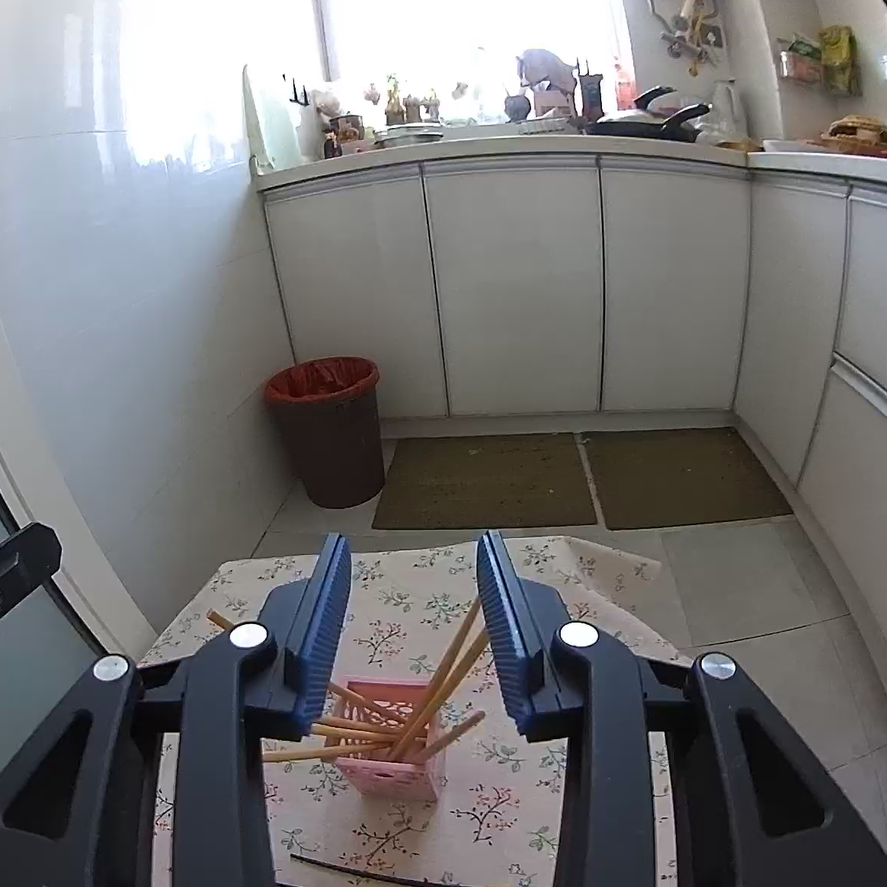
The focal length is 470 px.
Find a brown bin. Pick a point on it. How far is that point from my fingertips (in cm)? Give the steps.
Where the fingertips would meet: pixel (419, 561), depth ≈ 12.9 cm
Brown bin: pixel (334, 432), depth ≈ 100.2 cm
Forward = object depth - fingertip depth = 100.2 - 12.9 = 87.3 cm
Right of the fingertips ≈ -17.6 cm
Down from the fingertips ≈ -3.6 cm
Total distance = √(forward² + right² + down²) = √(87.3² + (-17.6)² + (-3.6)²) = 89.1 cm
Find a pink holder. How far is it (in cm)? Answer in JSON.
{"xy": [395, 748], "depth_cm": 29.5}
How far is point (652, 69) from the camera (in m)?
1.08
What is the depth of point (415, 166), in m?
0.94
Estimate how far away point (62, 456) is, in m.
0.50
